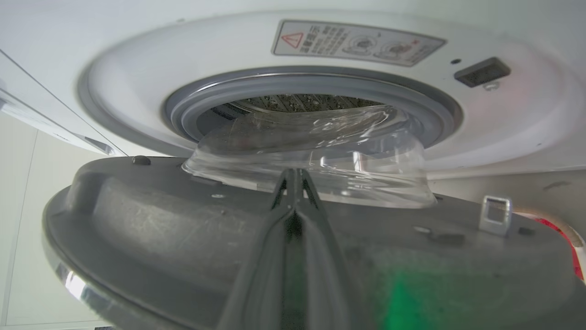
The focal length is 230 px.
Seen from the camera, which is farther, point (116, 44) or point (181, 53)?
point (181, 53)

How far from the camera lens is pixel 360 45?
0.126m

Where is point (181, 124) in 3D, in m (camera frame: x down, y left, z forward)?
(-0.044, 0.124, 0.256)

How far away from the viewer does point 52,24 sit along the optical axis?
0.093 meters

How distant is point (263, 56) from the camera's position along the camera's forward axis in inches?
5.45

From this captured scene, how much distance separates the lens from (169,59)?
0.454 feet

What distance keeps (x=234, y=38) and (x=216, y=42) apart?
1.1 centimetres

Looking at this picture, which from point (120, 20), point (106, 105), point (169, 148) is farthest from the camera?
point (169, 148)

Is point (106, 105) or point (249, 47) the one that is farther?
point (106, 105)

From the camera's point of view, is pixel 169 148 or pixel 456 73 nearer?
pixel 456 73

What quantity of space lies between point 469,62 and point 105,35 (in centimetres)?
19.4

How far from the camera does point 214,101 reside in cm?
18.7

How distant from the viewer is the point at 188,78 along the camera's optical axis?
163mm

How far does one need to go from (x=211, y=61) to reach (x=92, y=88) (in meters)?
0.102

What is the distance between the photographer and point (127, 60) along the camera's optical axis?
135 mm

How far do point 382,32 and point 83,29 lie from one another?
0.467ft

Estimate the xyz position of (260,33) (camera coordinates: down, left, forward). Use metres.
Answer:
(-0.069, 0.016, 0.118)

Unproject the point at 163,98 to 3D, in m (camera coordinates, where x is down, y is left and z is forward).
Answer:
(-0.057, 0.112, 0.197)

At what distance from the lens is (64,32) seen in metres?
0.099

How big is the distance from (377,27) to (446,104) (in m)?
0.103

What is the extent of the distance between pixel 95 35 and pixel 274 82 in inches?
3.93

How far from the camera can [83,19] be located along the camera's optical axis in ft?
0.298

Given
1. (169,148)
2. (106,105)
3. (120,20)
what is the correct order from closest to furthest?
(120,20) < (106,105) < (169,148)
